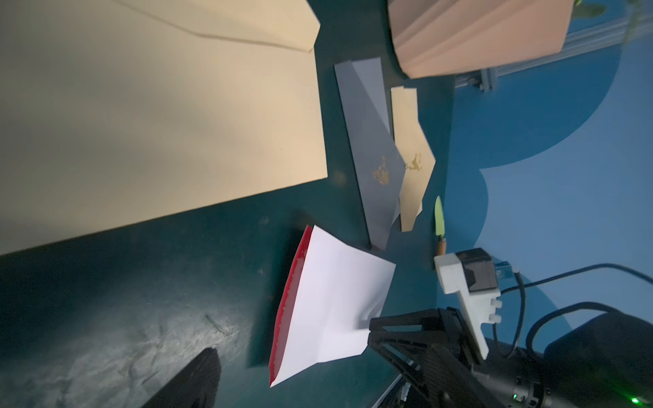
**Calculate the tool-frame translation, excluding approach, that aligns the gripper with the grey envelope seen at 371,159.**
right by 0.057 metres, up by 0.024 metres

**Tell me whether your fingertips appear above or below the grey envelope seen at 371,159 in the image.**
below

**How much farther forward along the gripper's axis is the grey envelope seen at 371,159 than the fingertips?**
0.203 metres

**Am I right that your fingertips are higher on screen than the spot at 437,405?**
yes

